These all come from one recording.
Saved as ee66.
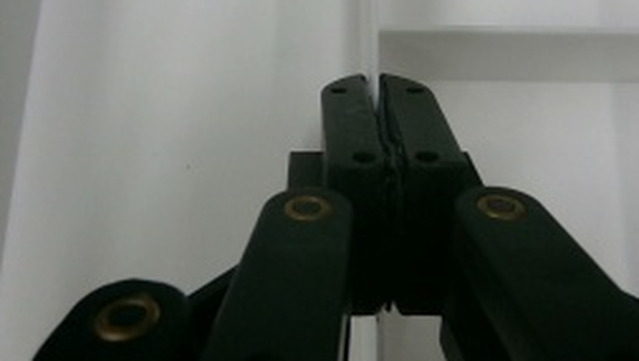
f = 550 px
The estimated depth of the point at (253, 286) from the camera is 2.6 inches.
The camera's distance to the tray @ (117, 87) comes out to 7.4 inches.
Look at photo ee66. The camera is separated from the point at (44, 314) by 6.9 inches.
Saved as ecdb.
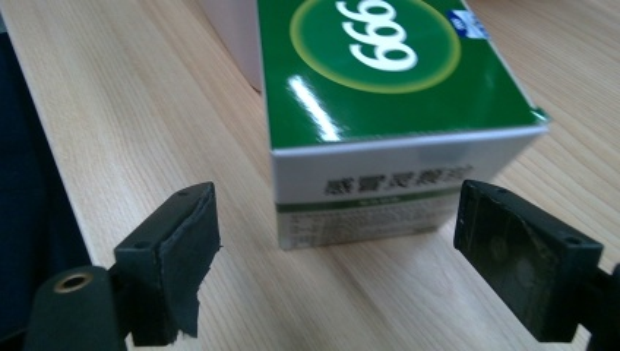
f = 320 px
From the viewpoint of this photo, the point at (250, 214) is 5.8 inches away.
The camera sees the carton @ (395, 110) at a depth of 3.6 inches.
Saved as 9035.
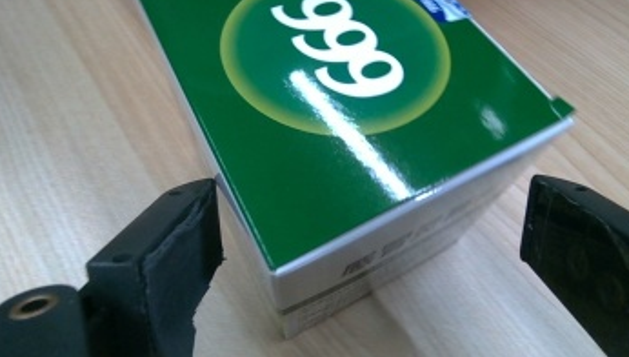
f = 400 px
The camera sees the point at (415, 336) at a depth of 5.2 inches.
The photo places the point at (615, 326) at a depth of 2.5 inches.
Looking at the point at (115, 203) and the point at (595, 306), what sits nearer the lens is the point at (595, 306).
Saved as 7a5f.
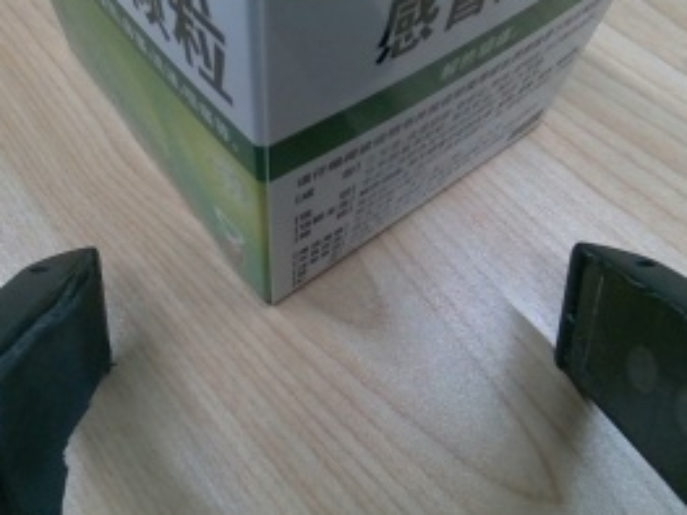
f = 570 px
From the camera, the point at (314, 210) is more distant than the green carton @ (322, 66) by 1.1 inches.
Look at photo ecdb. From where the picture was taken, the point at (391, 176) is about 3.9 inches away.
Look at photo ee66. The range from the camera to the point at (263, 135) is 7.2 inches.
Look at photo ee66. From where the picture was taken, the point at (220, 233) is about 7.1 inches away.
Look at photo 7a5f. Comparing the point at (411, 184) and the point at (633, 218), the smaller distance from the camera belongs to the point at (411, 184).
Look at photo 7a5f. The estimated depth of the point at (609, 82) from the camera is 5.5 inches.
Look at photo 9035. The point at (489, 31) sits 8.3 inches from the camera.
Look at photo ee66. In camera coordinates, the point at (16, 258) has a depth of 7.1 inches.
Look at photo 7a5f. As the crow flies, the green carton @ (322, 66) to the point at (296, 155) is 0.7 inches.
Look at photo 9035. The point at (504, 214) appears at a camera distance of 6.2 inches.
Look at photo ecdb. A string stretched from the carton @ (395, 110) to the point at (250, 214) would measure 3.4 inches.
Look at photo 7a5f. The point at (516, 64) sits 3.2 inches from the camera.
